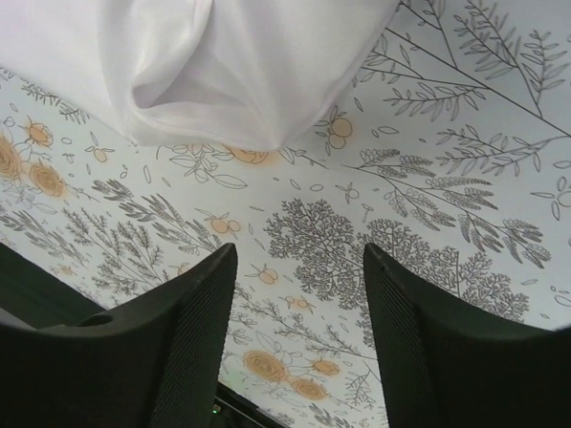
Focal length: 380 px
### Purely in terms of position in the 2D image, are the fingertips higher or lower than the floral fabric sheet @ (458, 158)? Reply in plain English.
The fingertips are lower in the 2D image.

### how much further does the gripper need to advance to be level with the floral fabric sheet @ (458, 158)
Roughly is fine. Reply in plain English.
Only counting the approach direction, the floral fabric sheet is forward of the fingertip plane by 4 cm.

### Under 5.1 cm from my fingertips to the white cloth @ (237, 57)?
no

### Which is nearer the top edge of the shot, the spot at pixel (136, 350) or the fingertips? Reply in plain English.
The fingertips are closer to the top edge than the spot at pixel (136, 350).

